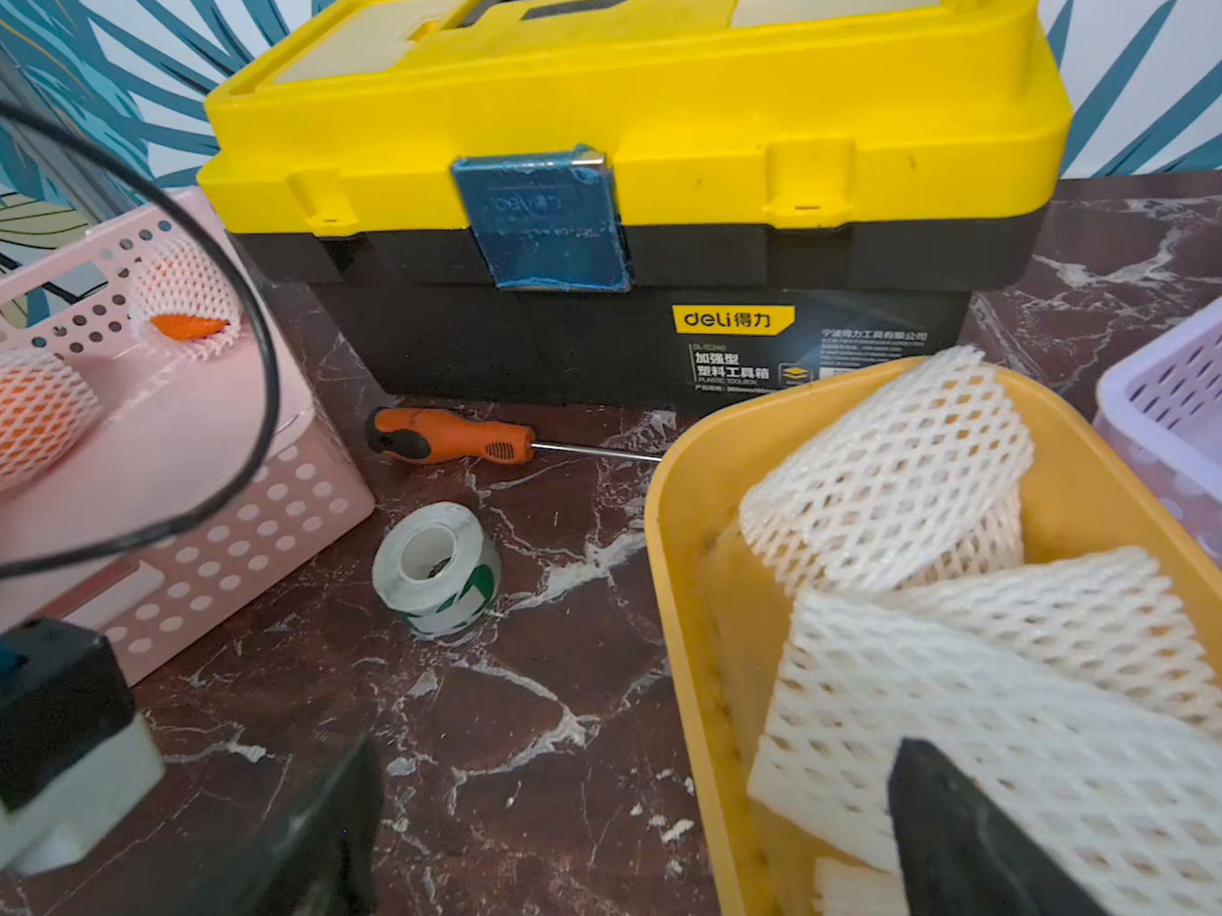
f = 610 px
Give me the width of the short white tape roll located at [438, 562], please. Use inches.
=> 2.3 in
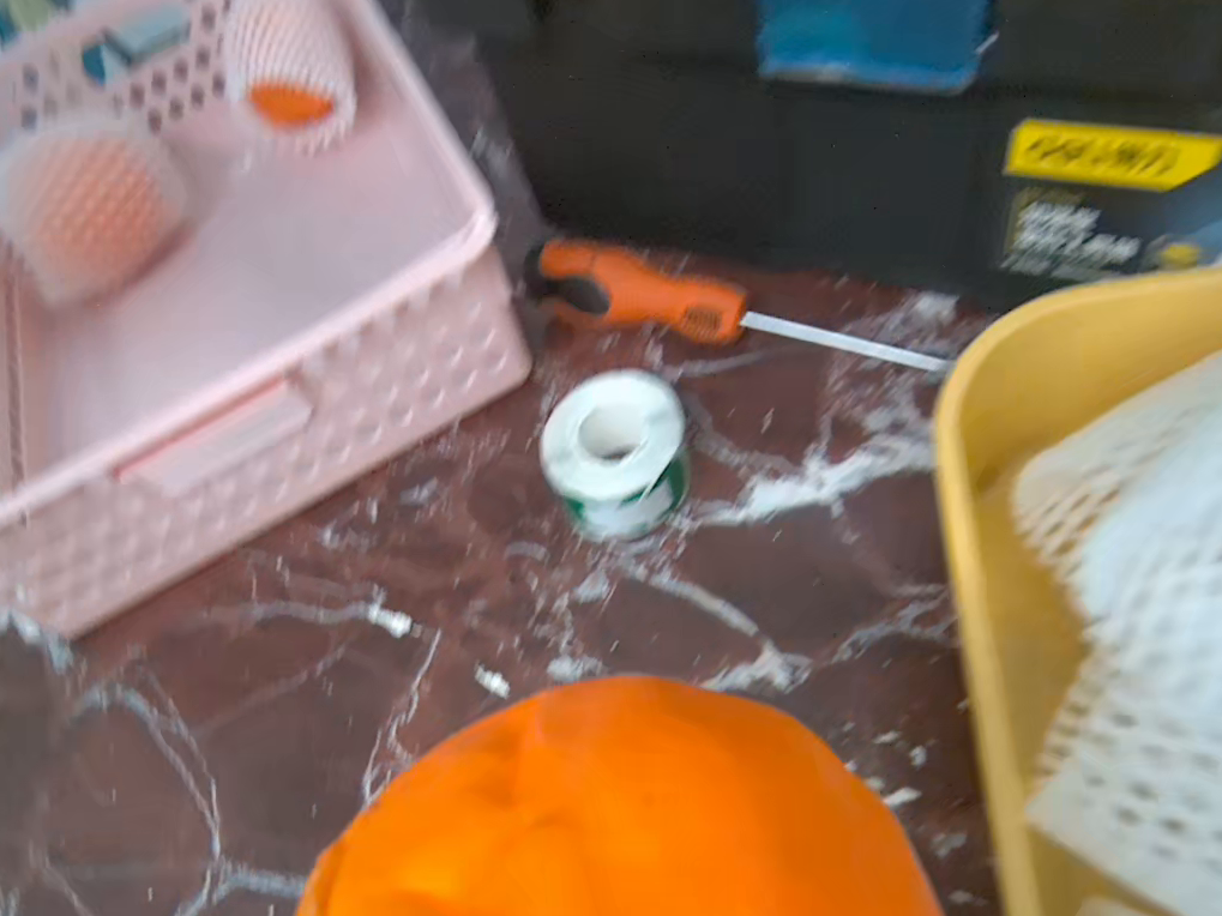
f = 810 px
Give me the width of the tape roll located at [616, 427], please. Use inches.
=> 2.1 in
